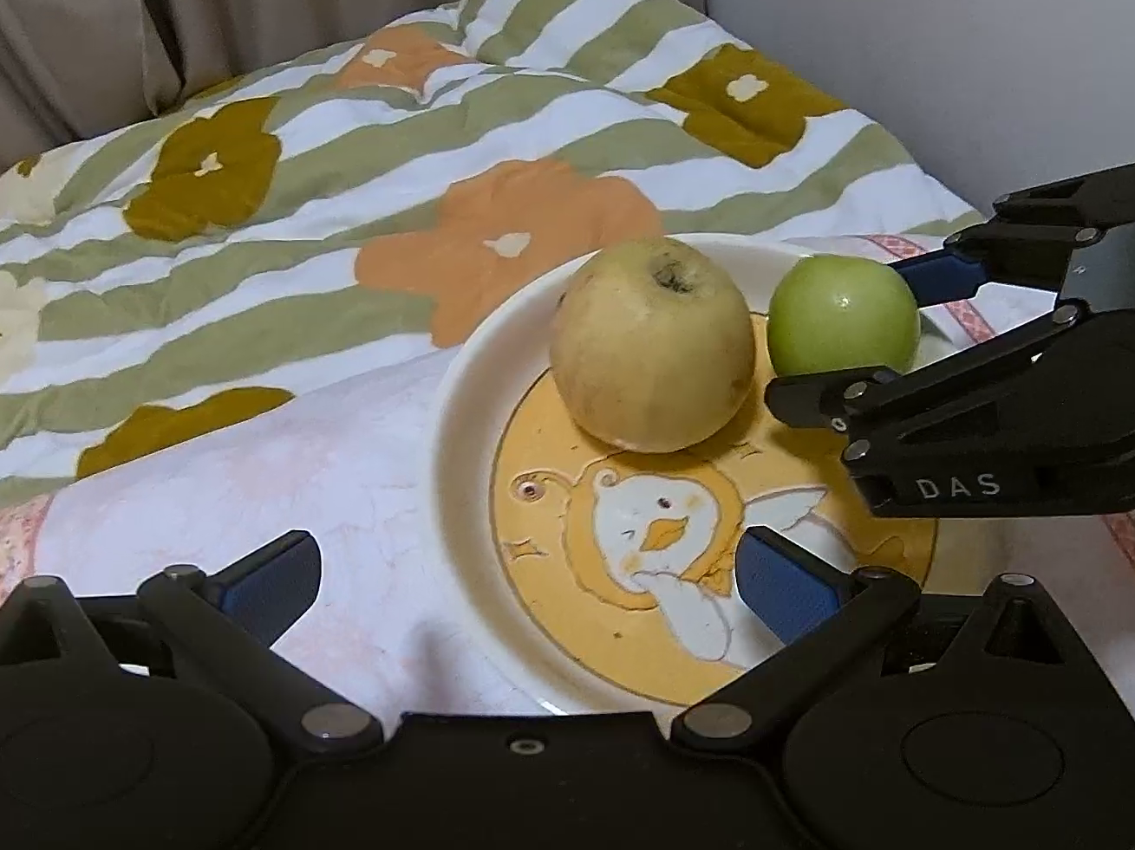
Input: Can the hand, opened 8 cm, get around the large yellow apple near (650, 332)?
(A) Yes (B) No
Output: A
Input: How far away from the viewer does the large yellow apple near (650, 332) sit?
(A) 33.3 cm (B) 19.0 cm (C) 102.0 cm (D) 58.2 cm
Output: B
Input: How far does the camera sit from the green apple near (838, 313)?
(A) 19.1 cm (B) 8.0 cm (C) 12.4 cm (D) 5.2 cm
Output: A
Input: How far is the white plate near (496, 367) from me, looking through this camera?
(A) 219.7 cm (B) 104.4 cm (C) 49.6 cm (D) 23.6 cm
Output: D
